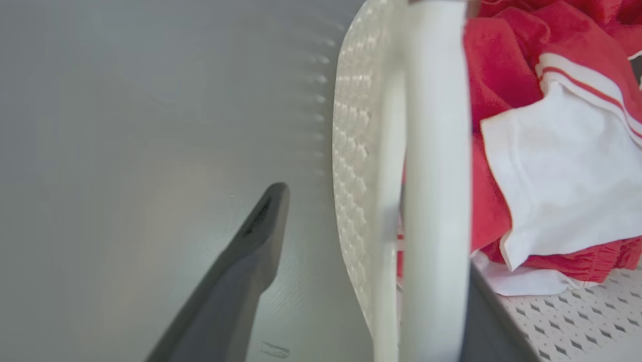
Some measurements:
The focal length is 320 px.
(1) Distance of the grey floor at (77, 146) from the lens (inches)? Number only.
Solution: 6.8
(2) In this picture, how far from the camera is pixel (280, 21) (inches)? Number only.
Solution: 7.1
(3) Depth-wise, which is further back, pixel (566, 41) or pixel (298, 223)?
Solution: pixel (298, 223)
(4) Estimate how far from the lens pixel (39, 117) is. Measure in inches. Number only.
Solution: 6.4
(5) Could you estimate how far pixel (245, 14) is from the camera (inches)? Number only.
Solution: 6.9
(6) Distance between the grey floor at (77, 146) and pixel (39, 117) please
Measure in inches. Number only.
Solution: 0.8
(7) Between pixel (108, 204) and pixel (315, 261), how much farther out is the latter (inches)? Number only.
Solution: 2.1
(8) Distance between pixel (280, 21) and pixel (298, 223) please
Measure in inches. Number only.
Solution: 5.0
